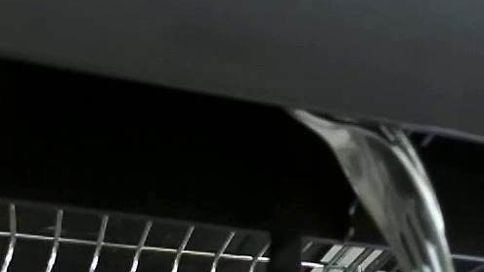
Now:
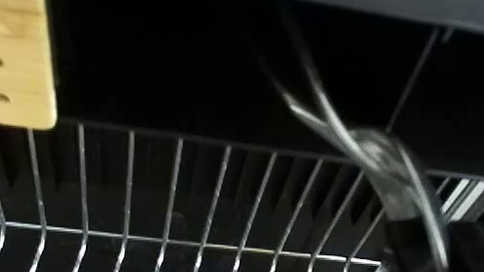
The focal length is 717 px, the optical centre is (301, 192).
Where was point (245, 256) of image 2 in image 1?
[185, 258]
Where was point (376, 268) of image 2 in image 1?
[319, 269]
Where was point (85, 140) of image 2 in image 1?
hidden
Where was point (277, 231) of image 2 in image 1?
[218, 237]
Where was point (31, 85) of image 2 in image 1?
out of view
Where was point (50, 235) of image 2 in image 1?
out of view
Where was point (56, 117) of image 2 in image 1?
out of view
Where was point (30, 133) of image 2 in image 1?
out of view
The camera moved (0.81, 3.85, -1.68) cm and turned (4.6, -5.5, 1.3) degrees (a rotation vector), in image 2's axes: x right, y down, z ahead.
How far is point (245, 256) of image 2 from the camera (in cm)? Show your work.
Same point in image 1: (185, 258)
Lens distortion: small
With the camera's turn undone = (185, 258) rotated by (-4.6, 5.5, -1.3) degrees = (256, 317)
Parallax in y = 317 − 256 = 61 px
Pixels from centre = 317 − 192 = 125 px
Depth = (focal length × move down − pixels from centre × move ahead) / parallax = (717 × 3.85 − 125 × (-1.68)) / 61 = (2760.45 − (-210)) / 61 = 2970.45 / 61 = 48.7 cm
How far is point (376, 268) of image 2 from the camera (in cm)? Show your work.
Same point in image 1: (319, 269)
Lens distortion: small
With the camera's turn undone = (319, 269) rotated by (-4.6, 5.5, -1.3) degrees = (391, 327)
Parallax in y = 327 − 268 = 59 px
Pixels from centre = 327 − 192 = 135 px
Depth = (focal length × move down − pixels from centre × move ahead) / parallax = (717 × 3.85 − 135 × (-1.68)) / 59 = (2760.45 − (-226.8)) / 59 = 2987.25 / 59 = 50.6 cm
